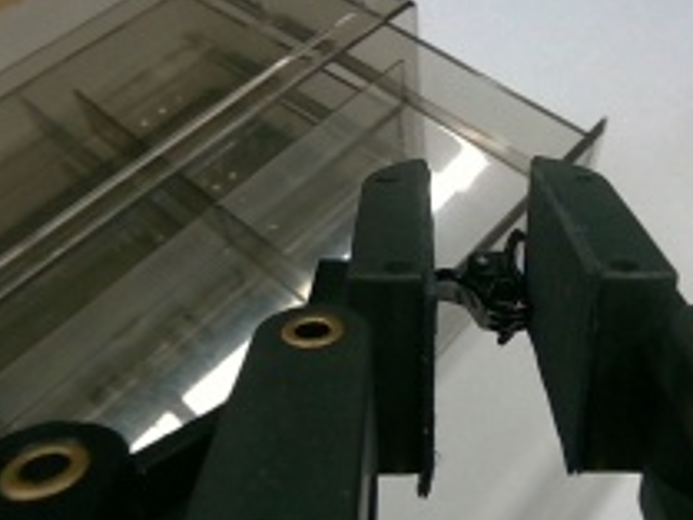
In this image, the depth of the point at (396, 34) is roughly 20.6 centimetres.
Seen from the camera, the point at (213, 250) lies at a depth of 20.2 centimetres.
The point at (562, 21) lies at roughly 35.6 centimetres from the camera.
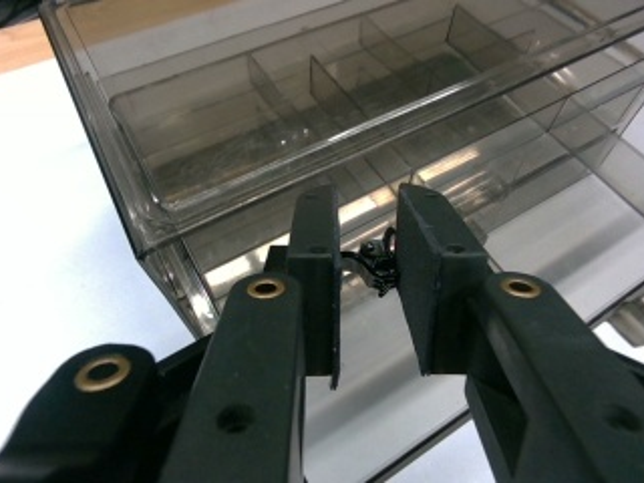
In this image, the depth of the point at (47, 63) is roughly 32.9 centimetres.
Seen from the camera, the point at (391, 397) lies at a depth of 19.0 centimetres.
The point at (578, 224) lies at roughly 23.6 centimetres from the camera.
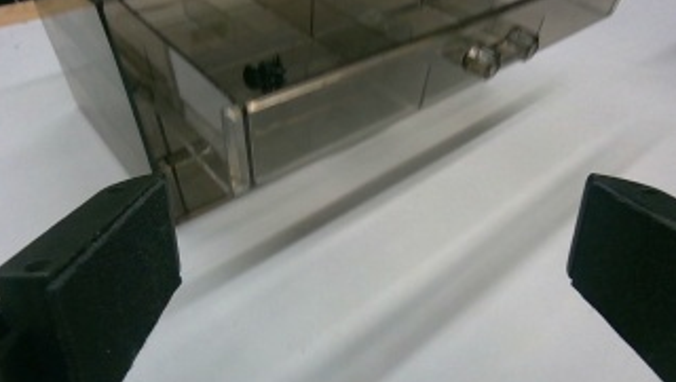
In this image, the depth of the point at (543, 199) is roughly 24.5 centimetres.
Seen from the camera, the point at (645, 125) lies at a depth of 29.9 centimetres.
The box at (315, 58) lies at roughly 20.1 centimetres from the camera.
